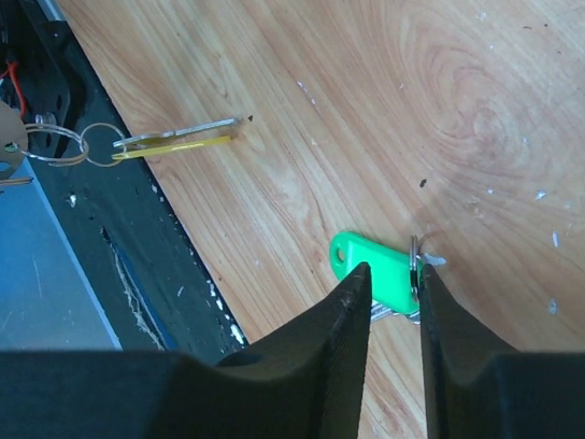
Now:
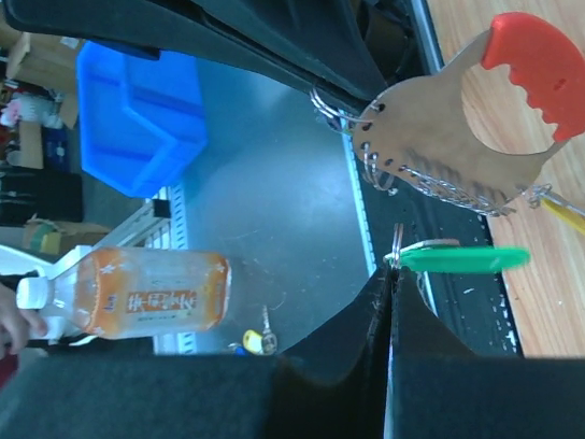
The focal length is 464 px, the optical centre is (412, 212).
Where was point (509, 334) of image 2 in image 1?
[232, 330]
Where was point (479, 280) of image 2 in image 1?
[183, 273]
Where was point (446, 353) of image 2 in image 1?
on the gripper
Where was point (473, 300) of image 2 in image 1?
[189, 302]
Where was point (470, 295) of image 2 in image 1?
[184, 296]
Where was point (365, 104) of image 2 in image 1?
moved
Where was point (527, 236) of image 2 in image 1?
[198, 188]
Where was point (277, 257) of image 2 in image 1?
[36, 334]
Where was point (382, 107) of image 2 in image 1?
moved
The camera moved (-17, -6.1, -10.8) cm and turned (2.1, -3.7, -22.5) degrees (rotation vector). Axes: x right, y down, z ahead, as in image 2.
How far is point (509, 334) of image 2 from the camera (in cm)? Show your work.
Match in image 1: (232, 330)
Lens distortion: small
Corrected for the turn = (232, 330) rotated by (-2.1, 3.7, 22.5) degrees = (230, 274)
Disparity in x = 230 - 509 = -279 px
Pixels from centre = 230 - 412 = -182 px
Depth = (focal length × move right - pixels from centre × move ahead) / disparity = (464 × (-17) - (-182) × (-10.8)) / (-279) = (-7888 - 1965.6) / (-279) = -9853.6 / (-279) = 35.3 cm
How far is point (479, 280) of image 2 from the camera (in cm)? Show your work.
Match in image 1: (183, 273)
Lens distortion: small
Corrected for the turn = (183, 273) rotated by (-2.1, 3.7, 22.5) degrees = (209, 204)
Disparity in x = 209 - 479 = -270 px
Pixels from centre = 209 - 412 = -203 px
Depth = (focal length × move right - pixels from centre × move ahead) / disparity = (464 × (-17) - (-203) × (-10.8)) / (-270) = (-7888 - 2192.4) / (-270) = -10080.4 / (-270) = 37.3 cm
